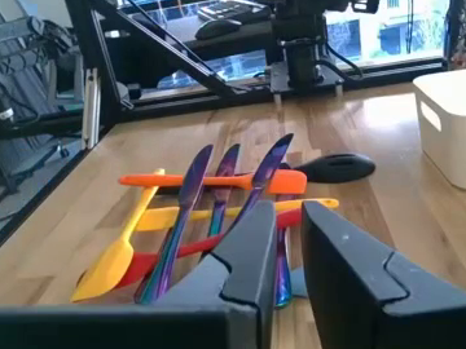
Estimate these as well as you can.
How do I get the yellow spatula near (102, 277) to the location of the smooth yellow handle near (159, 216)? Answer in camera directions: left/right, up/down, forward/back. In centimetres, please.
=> right: 2.5cm; up: 3.1cm; forward: 8.3cm
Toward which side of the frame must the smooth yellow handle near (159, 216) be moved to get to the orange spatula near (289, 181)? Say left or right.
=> right
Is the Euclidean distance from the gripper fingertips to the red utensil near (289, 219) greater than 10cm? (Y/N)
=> Y
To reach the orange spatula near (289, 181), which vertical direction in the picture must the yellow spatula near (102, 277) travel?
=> up
